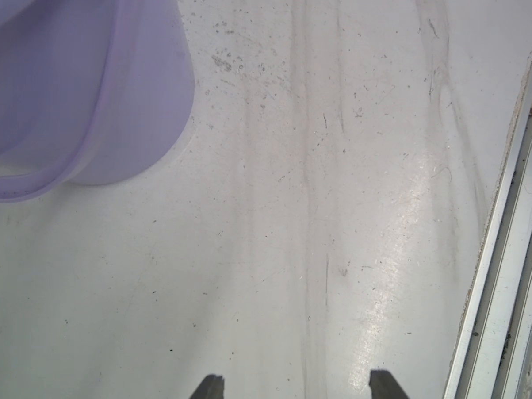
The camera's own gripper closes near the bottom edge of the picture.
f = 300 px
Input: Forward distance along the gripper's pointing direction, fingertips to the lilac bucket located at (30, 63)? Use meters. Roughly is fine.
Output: About 0.06 m
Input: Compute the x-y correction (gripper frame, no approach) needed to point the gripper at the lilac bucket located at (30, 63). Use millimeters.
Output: 91 mm left, 85 mm up
